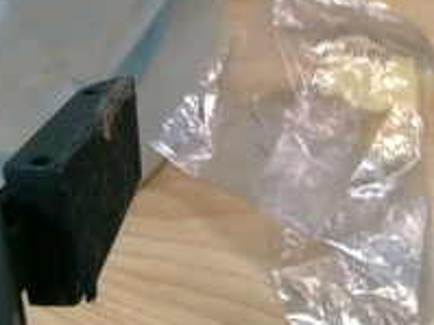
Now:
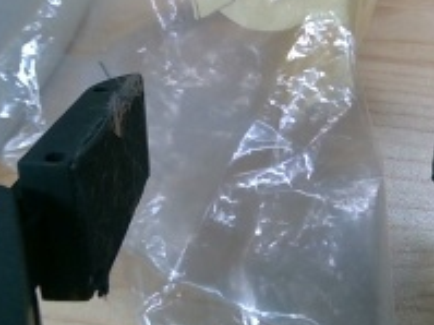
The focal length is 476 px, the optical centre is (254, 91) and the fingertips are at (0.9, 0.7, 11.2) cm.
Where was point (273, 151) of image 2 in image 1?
[373, 177]
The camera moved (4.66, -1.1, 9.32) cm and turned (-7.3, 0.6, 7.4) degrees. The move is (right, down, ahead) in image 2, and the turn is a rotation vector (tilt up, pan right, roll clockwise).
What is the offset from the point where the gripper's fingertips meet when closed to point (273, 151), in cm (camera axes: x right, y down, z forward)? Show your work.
Match in image 1: (373, 177)
Lens distortion: small
With the camera's turn undone = (373, 177) rotated by (7.3, -0.6, -7.4) degrees = (372, 100)
Parallax in x = 372 − 273 = 99 px
Pixels from centre = 372 − 254 = 118 px
Depth = (focal length × move right − pixels from centre × move ahead) ÷ parallax = (476 × 4.66 − 118 × 9.32) ÷ 99 = (2218.16 − 1099.76) ÷ 99 = 1118.4 ÷ 99 = 11.3 cm
Right of the camera = (x − centre x) × depth ÷ focal length = (273 − 254) × 11.3 ÷ 476 = 0.5 cm
Down from the camera = (y − centre y) × depth ÷ focal length = (151 − 91) × 11.3 ÷ 476 = 1.4 cm
From the fingertips = (right, down, depth) − fingertips = (0.5, 1.4, 11.3) − (0.9, 0.7, 11.2) = (-0.4, 0.7, 0.1) cm
Would closing now pinch that exact spot? yes
